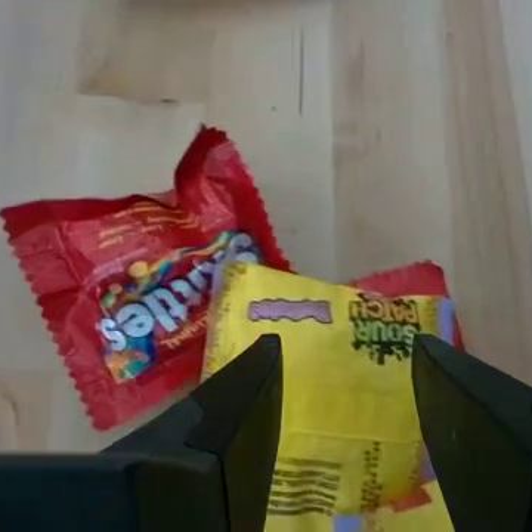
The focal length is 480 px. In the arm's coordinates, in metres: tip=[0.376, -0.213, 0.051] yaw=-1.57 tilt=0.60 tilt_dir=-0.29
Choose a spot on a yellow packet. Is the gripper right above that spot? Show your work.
Yellow packet: at (331, 334)
Where the gripper would land: (326, 358)
Gap right in the image: about 0.001 m
Gap up in the image: about 0.006 m
Image right, in the arm's axes = (cos(yaw), sin(yaw)) = (cos(-1.57), sin(-1.57)) = (0.001, -1.000)
Image up, in the arm's axes = (-sin(yaw), cos(yaw)) = (1.000, 0.001)
Move = gap right * image right + gap up * image up = 0.001 * (0.001, -1.000) + 0.006 * (1.000, 0.001) = (0.006, -0.001) m
New position = tip + move = (0.376, -0.213) + (0.006, -0.001) = (0.382, -0.214) m
Length of the move = sqrt(0.006^2 + (-0.001)^2) = 0.006 m
Lined up (within 0.02 m)? 0.006 < 0.02, so yes
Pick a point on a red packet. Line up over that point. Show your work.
Red packet: at (132, 297)
Where the gripper would land: (326, 358)
Gap right in the image: about -0.055 m
Gap up in the image: about 0.018 m
Image right, in the arm's axes = (cos(yaw), sin(yaw)) = (cos(-1.57), sin(-1.57)) = (0.001, -1.000)
Image up, in the arm's axes = (-sin(yaw), cos(yaw)) = (1.000, 0.001)
Move = gap right * image right + gap up * image up = -0.055 * (0.001, -1.000) + 0.018 * (1.000, 0.001) = (0.018, 0.055) m
New position = tip + move = (0.376, -0.213) + (0.018, 0.055) = (0.394, -0.158) m
Length of the move = sqrt(0.018^2 + 0.055^2) = 0.058 m
Lined up before moving (within 0.02 m)? 0.058 >= 0.02, so no
